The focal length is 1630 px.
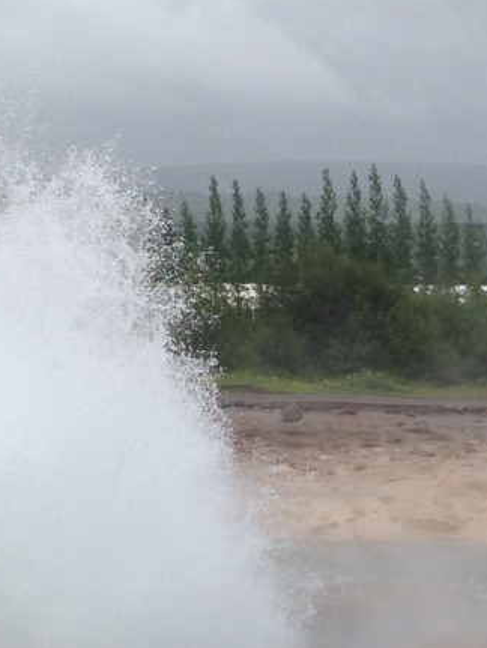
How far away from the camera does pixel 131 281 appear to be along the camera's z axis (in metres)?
13.0

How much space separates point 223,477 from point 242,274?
26.9 m

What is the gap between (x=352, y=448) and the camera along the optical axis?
17.7 metres

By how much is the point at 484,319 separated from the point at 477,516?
1323cm

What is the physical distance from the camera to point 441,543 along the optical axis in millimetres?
13753

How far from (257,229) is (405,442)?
33330 mm

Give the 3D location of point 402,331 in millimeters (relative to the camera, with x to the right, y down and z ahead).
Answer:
(2673, 127, 27606)

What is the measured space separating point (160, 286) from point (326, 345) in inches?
595

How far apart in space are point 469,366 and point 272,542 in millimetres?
13483

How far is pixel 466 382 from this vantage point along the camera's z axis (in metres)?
26.3

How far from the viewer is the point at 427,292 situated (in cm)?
3023

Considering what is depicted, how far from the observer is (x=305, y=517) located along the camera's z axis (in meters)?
14.7

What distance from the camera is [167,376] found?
12806mm

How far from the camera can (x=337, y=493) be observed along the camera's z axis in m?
15.5

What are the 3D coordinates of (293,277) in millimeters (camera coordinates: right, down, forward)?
(933, -865, 30313)

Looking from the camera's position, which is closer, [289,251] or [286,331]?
[286,331]

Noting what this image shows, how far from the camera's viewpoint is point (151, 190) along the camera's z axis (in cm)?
1584

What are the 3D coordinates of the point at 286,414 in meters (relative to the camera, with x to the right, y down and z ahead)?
(0.54, 1.15, 20.83)

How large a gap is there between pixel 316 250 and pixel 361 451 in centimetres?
1378

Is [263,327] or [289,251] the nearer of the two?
[263,327]
